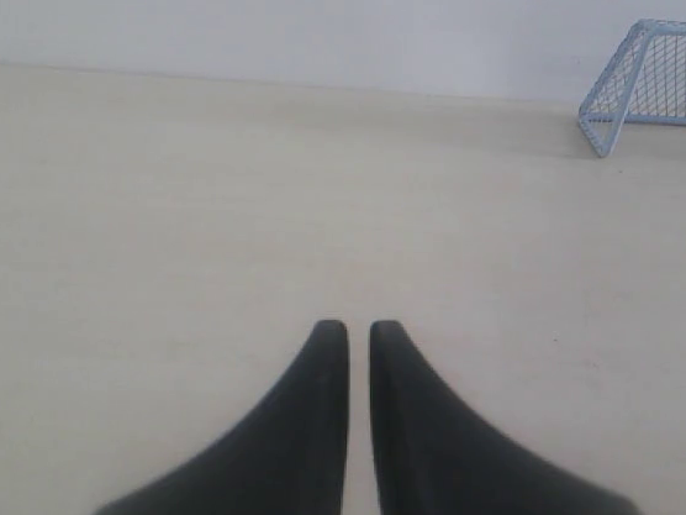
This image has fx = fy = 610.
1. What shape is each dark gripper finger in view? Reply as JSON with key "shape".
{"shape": "tapered"}
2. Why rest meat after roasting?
Resting lets the juices settle so the meat stays moist when cut.
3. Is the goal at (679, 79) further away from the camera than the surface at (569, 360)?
Yes
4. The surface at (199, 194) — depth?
19.2 inches
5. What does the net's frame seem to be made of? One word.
Plastic
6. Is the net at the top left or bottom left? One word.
Neither
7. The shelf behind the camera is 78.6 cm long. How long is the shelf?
78.6 cm
